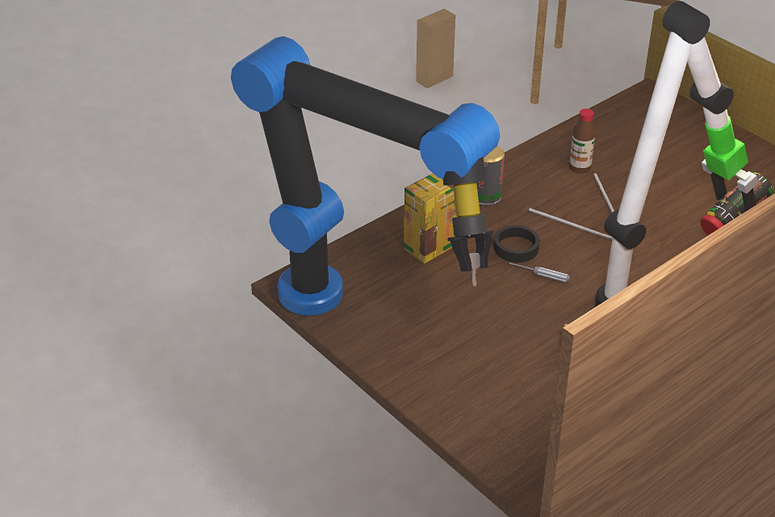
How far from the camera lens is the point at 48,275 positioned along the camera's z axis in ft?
11.72

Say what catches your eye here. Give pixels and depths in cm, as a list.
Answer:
- bottle [583,143]: 275.7 cm
- screwdriver [547,273]: 252.8 cm

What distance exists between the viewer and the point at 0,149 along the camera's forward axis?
159.29 inches

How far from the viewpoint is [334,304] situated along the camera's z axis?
2459 millimetres

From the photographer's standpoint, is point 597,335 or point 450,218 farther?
point 450,218

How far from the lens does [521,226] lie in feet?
8.62

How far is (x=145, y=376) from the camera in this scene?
3.27 meters

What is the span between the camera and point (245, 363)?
3.31m

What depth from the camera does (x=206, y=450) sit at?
307.8 centimetres

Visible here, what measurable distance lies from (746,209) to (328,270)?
2.706 ft

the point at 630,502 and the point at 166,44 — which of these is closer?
the point at 630,502

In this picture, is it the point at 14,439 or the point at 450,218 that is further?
the point at 14,439

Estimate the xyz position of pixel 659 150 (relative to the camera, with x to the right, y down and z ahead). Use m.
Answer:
(0.478, -0.190, 2.238)

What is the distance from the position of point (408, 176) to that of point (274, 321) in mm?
756

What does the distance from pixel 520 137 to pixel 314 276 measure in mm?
1822

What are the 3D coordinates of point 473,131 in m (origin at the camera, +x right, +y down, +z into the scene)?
(0.143, -0.212, 2.119)

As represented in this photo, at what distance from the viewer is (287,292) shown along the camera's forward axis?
2452 millimetres

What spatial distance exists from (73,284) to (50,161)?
614 mm
